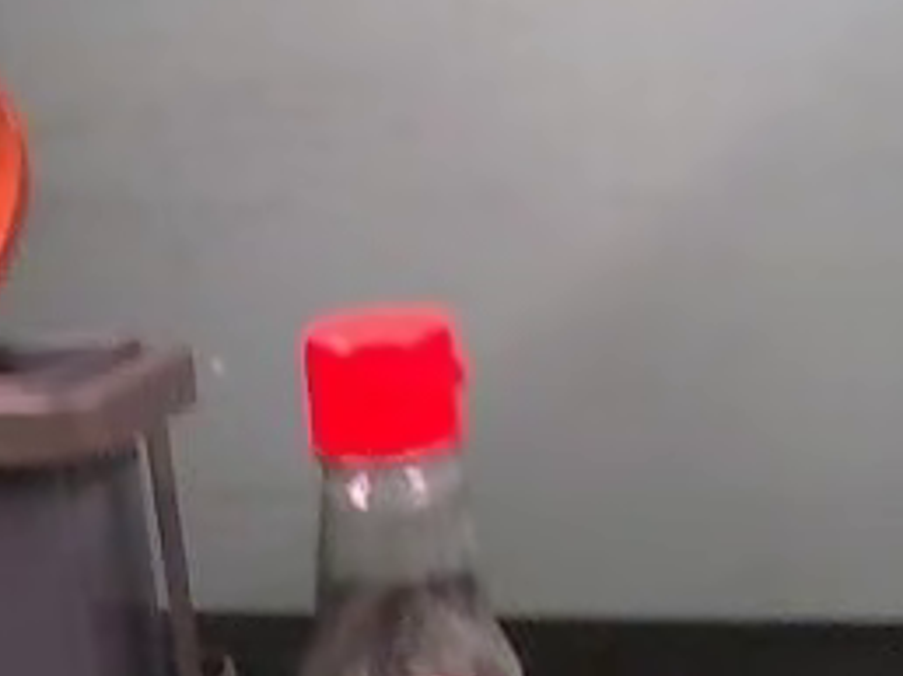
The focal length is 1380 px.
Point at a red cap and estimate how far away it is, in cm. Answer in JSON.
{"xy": [390, 359], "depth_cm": 25.2}
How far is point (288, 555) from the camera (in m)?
0.940
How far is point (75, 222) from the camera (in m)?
0.903
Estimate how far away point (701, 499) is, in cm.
85.9
